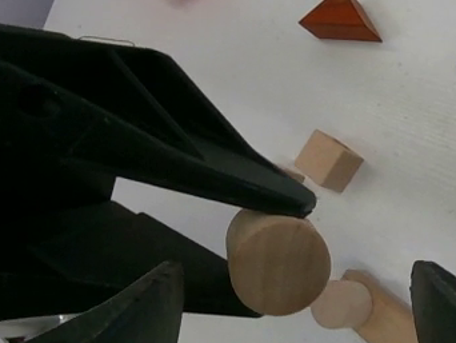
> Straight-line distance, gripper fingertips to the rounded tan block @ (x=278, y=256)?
Roughly 6 millimeters
